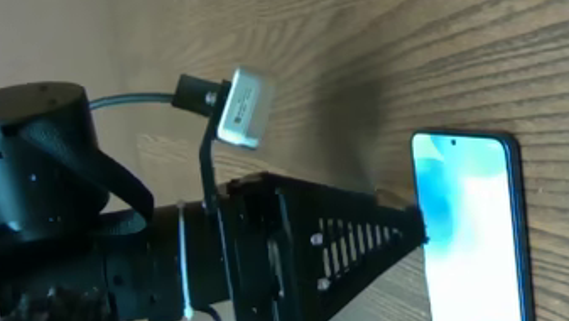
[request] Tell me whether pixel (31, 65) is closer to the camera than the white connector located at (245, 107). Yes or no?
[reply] No
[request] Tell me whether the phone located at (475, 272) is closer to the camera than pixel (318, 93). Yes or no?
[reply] Yes
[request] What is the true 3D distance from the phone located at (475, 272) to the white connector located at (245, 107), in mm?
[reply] Around 153 mm
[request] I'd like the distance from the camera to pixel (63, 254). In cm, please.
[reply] Around 28.2 cm
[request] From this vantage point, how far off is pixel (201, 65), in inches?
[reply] Around 24.7 in
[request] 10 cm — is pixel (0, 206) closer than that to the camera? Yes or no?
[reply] No
